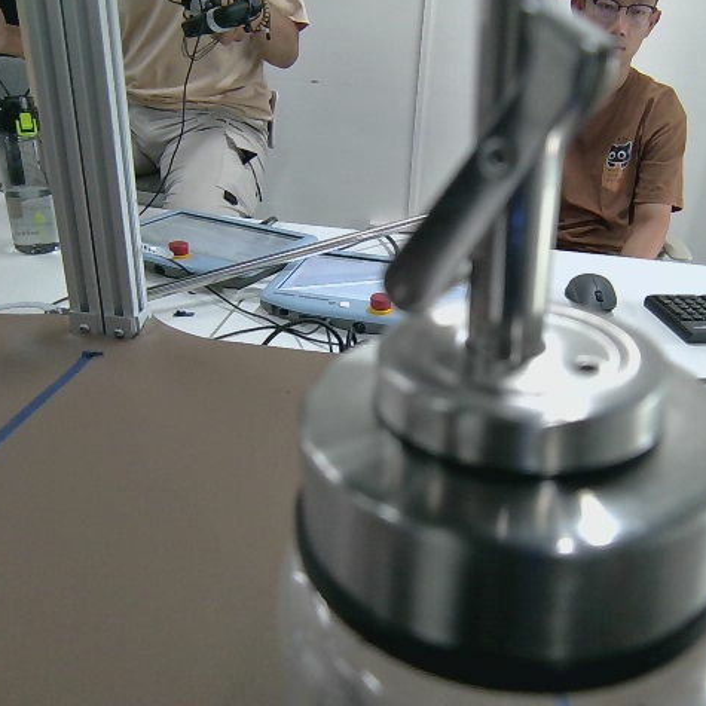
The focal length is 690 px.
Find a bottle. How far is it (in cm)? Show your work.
Location: (30, 207)
Opposite edges: (10, 95), (37, 252)
Size in the image = √((37 − 10)² + (252 − 95)²) = 159 px
Actual size ≈ 23.7 cm
Depth = focal length × actual size / size in the image = 690 × 23.7 / 159 = 102.8 cm
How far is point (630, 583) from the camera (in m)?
0.176
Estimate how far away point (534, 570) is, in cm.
17.2
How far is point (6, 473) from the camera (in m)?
0.468
